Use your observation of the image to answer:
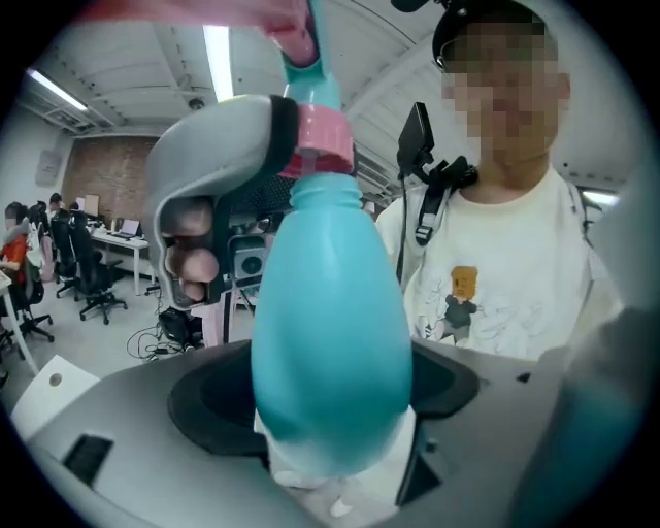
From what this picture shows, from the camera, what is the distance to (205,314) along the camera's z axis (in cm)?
93.9

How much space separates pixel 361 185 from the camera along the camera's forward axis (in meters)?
2.823

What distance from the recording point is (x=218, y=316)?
110.2 cm

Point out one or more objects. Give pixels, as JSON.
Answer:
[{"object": "bottle", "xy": [331, 339]}]
